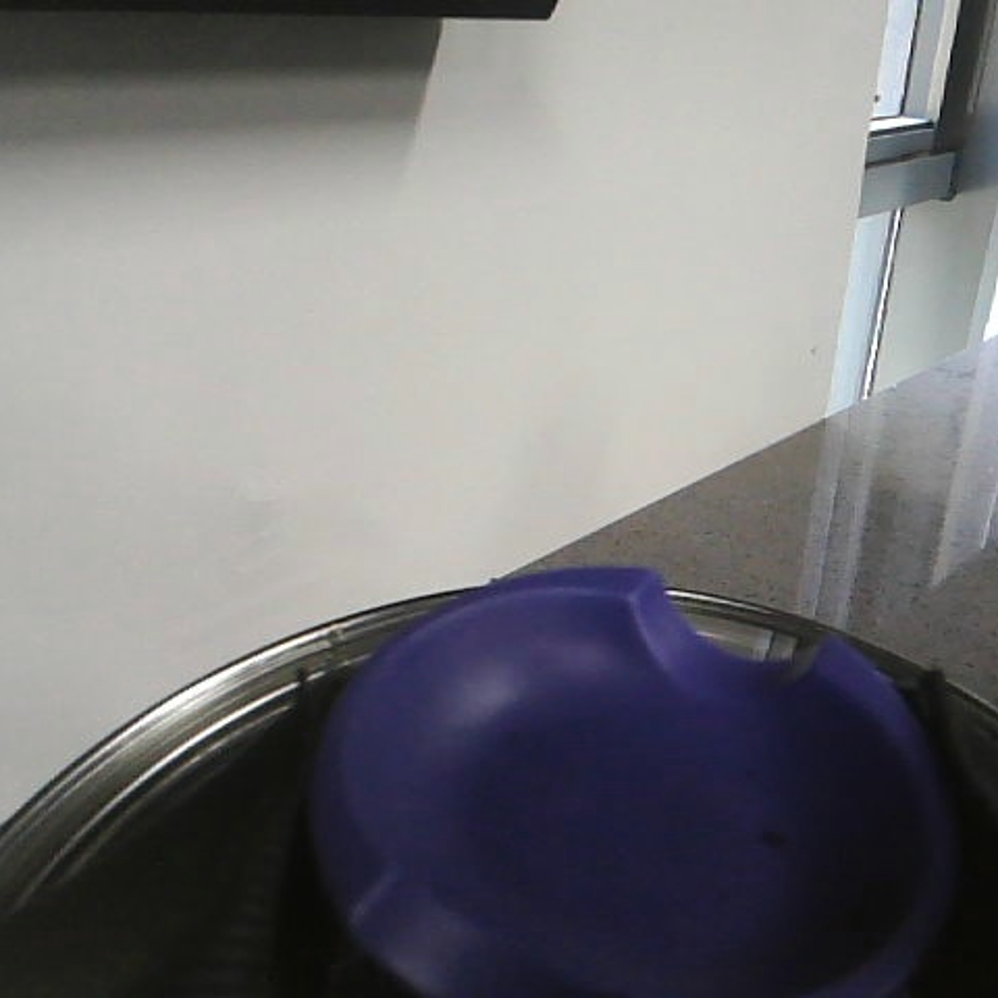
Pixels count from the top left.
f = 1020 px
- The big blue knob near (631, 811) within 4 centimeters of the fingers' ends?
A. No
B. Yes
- B
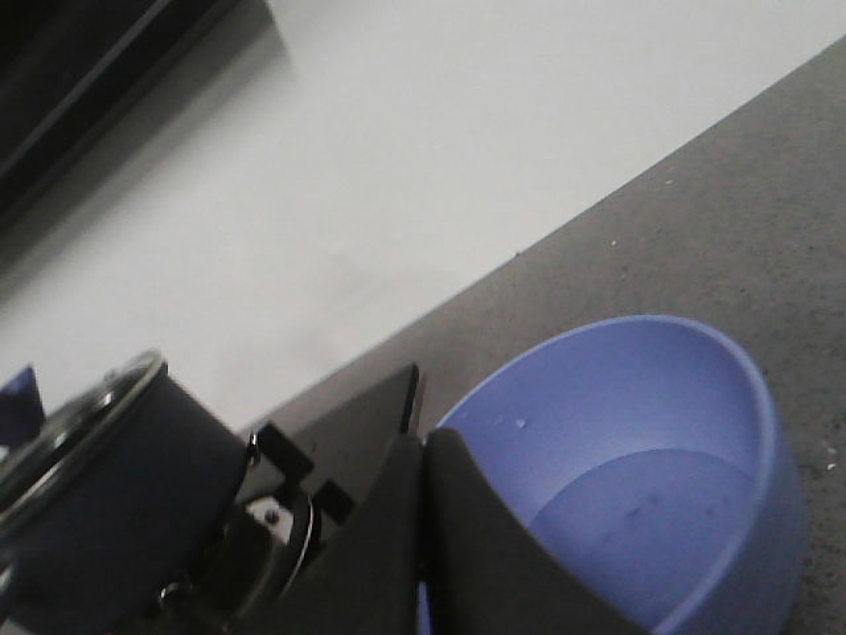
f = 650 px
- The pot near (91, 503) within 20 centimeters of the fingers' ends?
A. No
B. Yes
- A
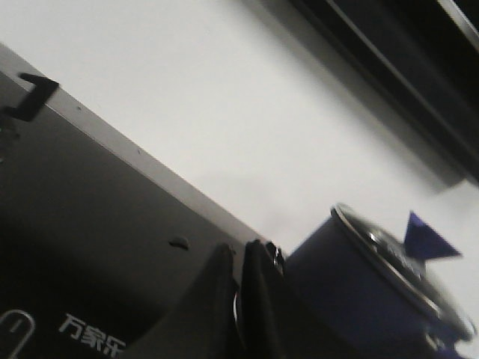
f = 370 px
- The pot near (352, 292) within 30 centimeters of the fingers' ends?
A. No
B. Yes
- B
